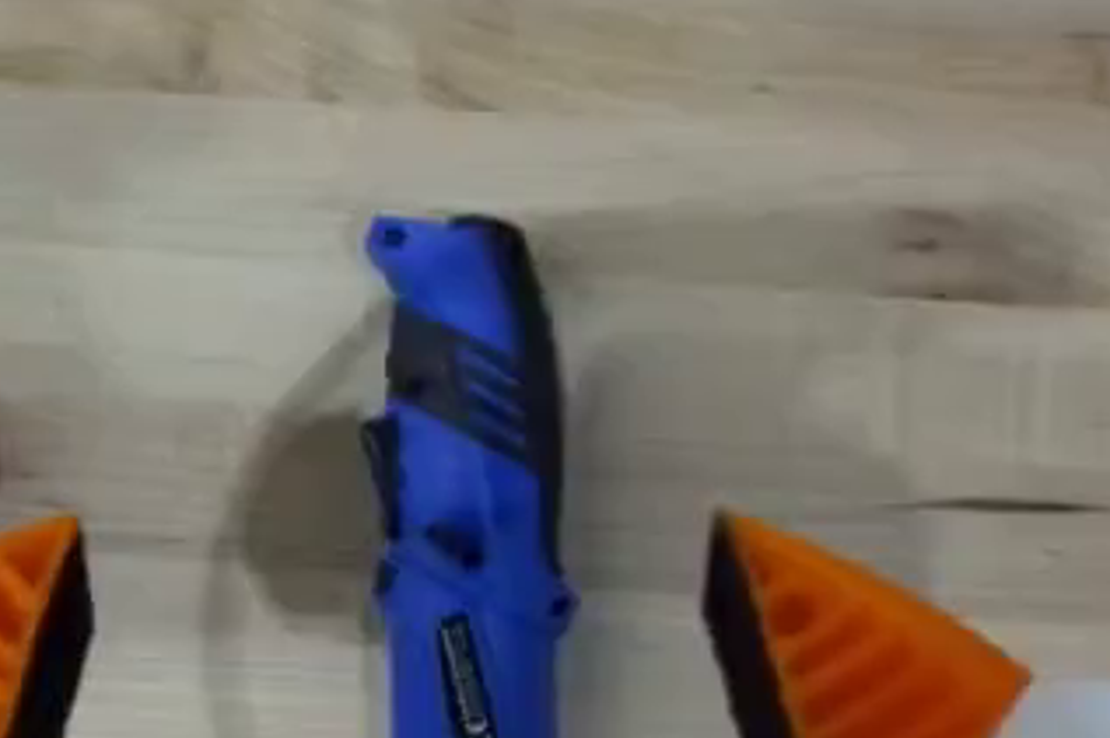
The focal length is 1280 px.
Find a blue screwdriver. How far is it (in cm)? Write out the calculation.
Position in the image: (467, 606)
Edges: (383, 617), (568, 610)
Apparent size = sqrt((568 - 383)^2 + (617 - 610)^2) = 185 px
Actual size ≈ 5.1 cm
Depth = focal length * actual size / apparent size = 1280 * 5.1 / 185 = 35.3 cm
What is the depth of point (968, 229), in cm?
36.6
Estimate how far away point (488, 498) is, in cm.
34.1
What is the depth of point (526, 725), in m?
0.34
